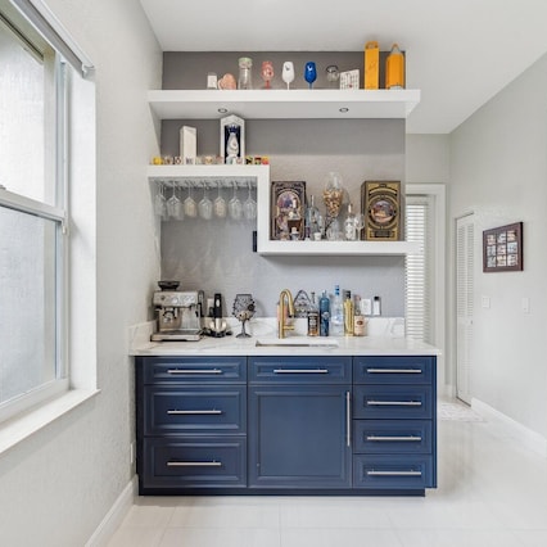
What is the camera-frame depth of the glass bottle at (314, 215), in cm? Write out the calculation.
Edge pixels: (314, 195), (313, 240)
Actual size across the view ≈ 31.6 cm
Size in the image = √((314 - 313)² + (240 - 195)²) = 45 px
Focal length ≈ 430 px
Depth = focal length · actual size / size in the image = 430 · 31.6 / 45 = 302.0 cm
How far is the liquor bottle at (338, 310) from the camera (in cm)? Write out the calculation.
Edge pixels: (336, 285), (337, 336)
Actual size across the view ≈ 37.0 cm
Size in the image = √((337 - 336)² + (336 - 285)²) = 51 px
Depth = focal length · actual size / size in the image = 430 · 37.0 / 51 = 312.0 cm
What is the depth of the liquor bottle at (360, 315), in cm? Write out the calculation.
Edge pixels: (359, 295), (359, 336)
Actual size across the view ≈ 29.4 cm
Size in the image = 336 - 295 = 41 px
Depth = focal length · actual size / size in the image = 430 · 29.4 / 41 = 308.3 cm
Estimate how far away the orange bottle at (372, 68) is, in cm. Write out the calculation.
Edge pixels: (371, 40), (371, 90)
Actual size across the view ≈ 33.4 cm
Size in the image = 90 - 40 = 50 px
Depth = focal length · actual size / size in the image = 430 · 33.4 / 50 = 287.2 cm
